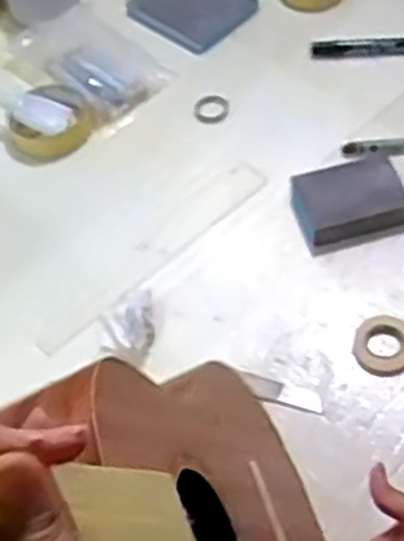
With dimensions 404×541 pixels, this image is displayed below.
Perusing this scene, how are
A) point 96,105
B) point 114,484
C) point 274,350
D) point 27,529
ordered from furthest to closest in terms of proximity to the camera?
point 96,105 → point 274,350 → point 114,484 → point 27,529

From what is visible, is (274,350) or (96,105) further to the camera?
(96,105)

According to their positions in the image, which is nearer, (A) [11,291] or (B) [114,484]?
(B) [114,484]

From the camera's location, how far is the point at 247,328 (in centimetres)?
74.2

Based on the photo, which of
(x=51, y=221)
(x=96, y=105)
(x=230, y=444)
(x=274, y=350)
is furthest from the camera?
(x=96, y=105)

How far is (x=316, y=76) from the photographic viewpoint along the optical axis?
940 millimetres

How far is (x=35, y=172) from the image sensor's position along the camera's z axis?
87.3cm

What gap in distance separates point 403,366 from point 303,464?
0.390ft

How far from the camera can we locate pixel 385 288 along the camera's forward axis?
75.2 cm

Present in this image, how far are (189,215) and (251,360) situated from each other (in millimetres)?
177

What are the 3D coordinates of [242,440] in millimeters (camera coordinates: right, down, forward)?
(26, 110, 550)

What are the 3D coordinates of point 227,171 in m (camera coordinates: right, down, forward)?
(0.026, -0.096, 0.854)

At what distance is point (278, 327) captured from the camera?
0.742 meters

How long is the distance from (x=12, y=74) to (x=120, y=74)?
0.112m

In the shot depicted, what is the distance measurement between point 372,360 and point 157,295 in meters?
0.197

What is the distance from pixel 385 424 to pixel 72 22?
590mm

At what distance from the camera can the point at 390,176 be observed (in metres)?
0.782

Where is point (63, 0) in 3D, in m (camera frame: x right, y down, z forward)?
(-0.153, -0.301, 1.022)

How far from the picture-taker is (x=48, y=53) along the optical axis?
96.2 centimetres

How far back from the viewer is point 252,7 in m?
0.973

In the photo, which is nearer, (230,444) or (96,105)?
(230,444)

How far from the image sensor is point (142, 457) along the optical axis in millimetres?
390

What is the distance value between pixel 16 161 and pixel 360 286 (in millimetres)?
368
